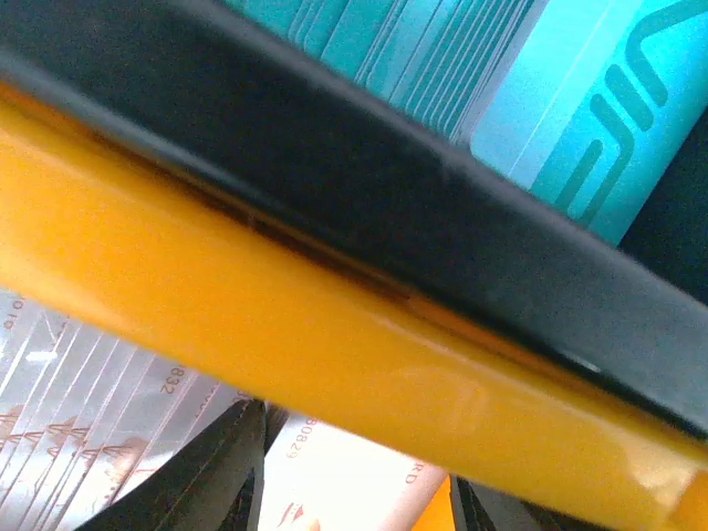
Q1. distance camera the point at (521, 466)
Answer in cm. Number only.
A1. 3.5

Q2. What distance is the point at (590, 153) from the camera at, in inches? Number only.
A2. 3.6

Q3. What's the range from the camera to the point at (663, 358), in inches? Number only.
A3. 1.3

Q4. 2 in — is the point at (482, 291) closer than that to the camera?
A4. yep

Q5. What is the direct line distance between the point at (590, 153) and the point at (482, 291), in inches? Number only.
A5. 3.1

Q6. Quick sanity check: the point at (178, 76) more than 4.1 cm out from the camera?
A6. nope

